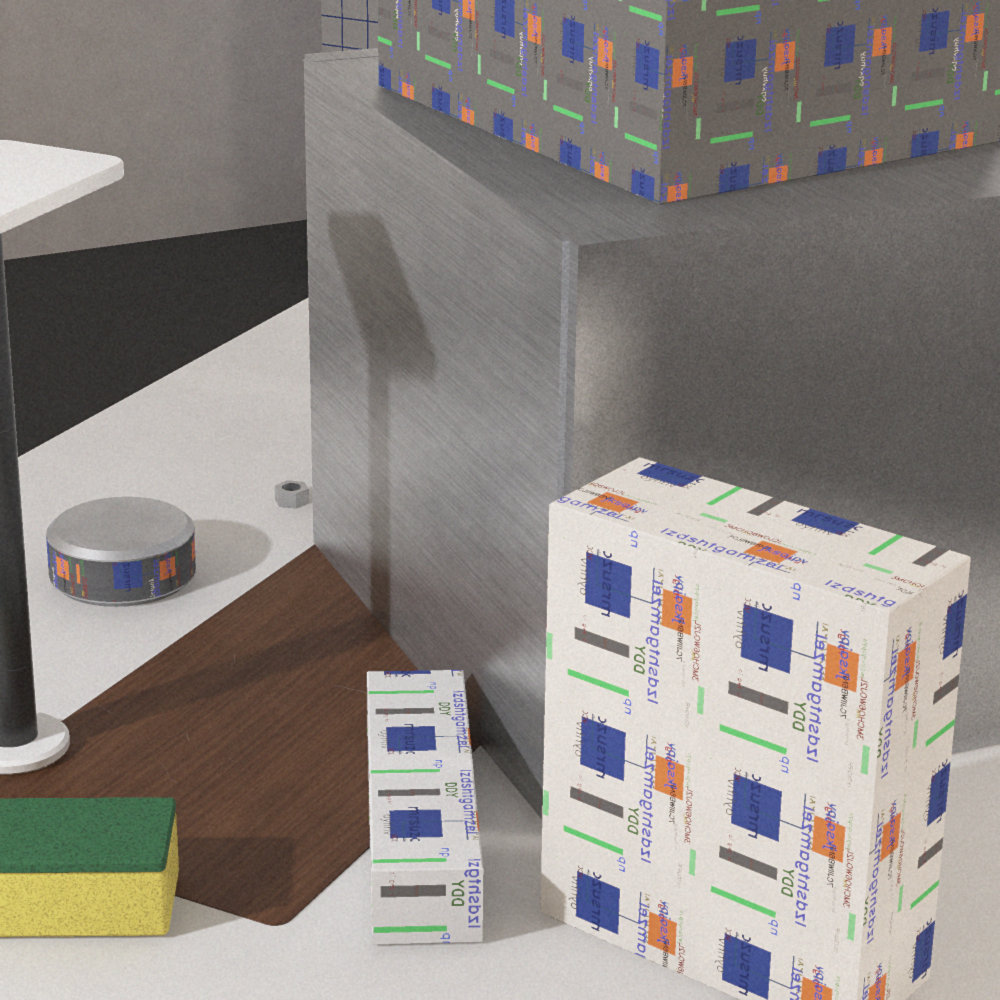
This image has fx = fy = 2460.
1. Need the farther of the box near <422, 810> and pixel <346, 592> from the camera.
pixel <346, 592>
2. From this vantage point, how far off is the nut near <291, 494> in feet?
5.0
3. What distance separates the can near <121, 551> from the camera in feet?
4.6
4. What's the camera depth reading for pixel <966, 116> in feet?
4.0
5. What is the range offset of pixel <362, 432> behind pixel <657, 979> in feet?
1.0
6. Measure how far the nut near <291, 494> and pixel <977, 723> are from each other. Report lengths in feet.
1.6
7. Nearer to camera: pixel <977, 723>, or pixel <732, 706>?
pixel <732, 706>
